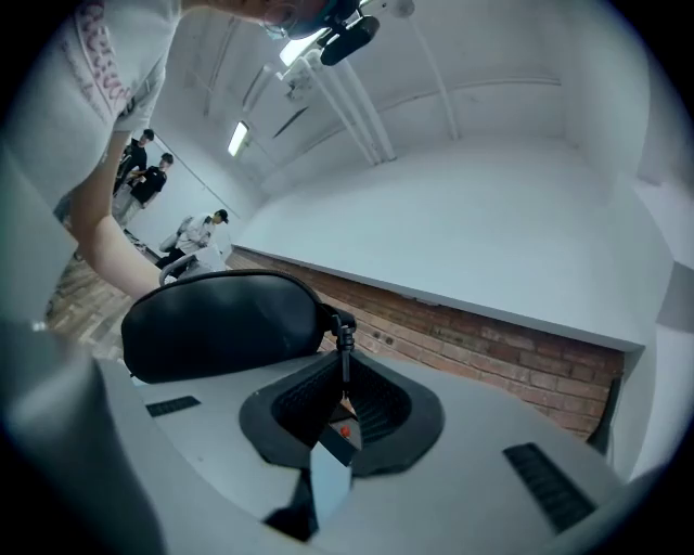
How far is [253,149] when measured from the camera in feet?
7.80

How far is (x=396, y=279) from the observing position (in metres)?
0.73

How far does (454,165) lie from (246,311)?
143.5 cm

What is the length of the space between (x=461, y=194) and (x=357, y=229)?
0.68m

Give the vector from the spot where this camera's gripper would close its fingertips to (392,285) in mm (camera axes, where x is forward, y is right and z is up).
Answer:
(632, 213, -2)

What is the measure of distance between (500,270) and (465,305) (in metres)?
0.20

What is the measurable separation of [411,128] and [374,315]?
1.75 meters

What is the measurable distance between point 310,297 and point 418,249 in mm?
755

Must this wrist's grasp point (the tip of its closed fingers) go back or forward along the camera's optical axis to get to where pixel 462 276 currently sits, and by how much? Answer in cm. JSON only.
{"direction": "forward", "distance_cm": 47.3}

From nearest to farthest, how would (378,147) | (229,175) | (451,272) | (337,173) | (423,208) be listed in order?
(451,272), (423,208), (378,147), (337,173), (229,175)

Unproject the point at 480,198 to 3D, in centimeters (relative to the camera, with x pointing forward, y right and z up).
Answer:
(70.2, 72.7, 40.7)

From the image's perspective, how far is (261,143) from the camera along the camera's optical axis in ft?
7.21

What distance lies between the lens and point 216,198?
9.299ft

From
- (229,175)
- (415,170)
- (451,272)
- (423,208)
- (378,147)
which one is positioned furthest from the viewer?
(229,175)

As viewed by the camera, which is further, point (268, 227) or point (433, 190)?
point (268, 227)

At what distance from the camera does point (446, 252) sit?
0.67 meters

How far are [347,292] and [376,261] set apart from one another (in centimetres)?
28.1

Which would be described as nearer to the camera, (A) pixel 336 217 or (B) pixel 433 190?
(B) pixel 433 190

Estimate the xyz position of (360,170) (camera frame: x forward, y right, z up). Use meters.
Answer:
(1.550, 0.140, 1.077)

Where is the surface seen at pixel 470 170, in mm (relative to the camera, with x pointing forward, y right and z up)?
(836, 819, 687)

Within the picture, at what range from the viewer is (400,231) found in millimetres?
875

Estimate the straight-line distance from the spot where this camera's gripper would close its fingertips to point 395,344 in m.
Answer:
0.68

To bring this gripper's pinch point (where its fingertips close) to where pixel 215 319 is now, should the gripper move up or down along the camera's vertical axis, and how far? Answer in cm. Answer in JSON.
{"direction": "up", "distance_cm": 2.9}

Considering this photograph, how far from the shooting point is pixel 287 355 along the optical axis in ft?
0.30

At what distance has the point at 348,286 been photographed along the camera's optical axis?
1027 mm

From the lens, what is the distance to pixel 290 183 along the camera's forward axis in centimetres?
276.2

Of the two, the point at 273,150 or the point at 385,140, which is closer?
the point at 385,140
